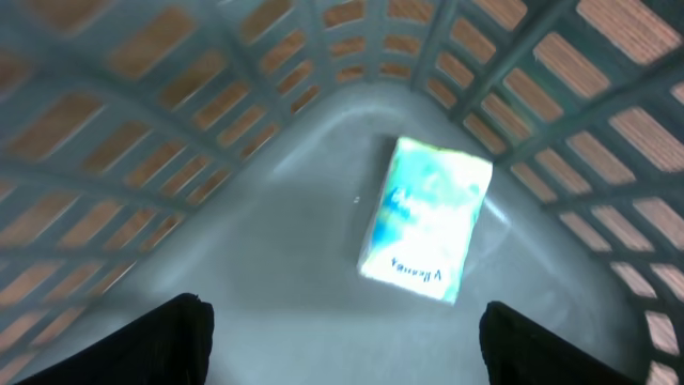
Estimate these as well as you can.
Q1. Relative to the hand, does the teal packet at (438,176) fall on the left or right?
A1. Horizontally, the teal packet at (438,176) is offset from the gripper to the right.

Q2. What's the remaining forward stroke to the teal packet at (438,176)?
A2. Projected onto the approach axis, the distance from the fingertips to the teal packet at (438,176) comes to 9.3 cm.

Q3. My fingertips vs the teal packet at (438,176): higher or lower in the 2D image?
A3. In the 2D image, the fingertips appear lower than the teal packet at (438,176).

